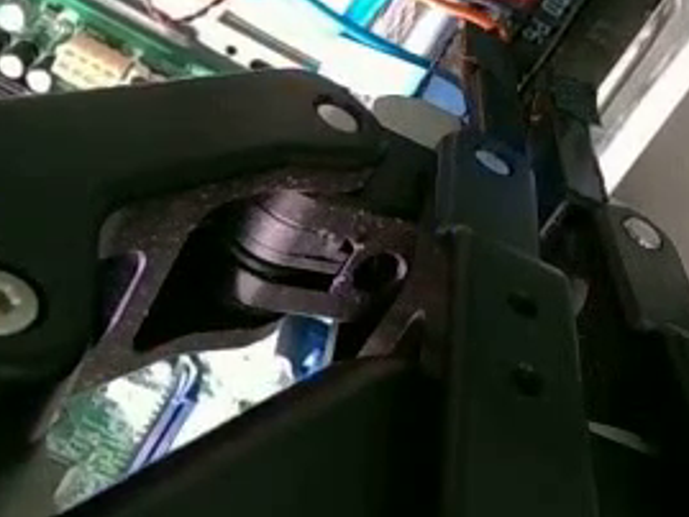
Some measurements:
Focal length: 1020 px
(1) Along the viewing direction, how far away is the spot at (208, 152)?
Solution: 9.6cm
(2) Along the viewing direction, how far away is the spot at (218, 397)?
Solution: 39.2cm
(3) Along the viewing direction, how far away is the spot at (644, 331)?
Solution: 10.4cm
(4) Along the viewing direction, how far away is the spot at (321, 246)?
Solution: 11.1cm
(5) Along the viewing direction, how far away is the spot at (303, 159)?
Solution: 10.3cm
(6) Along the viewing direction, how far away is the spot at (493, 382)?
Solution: 8.1cm
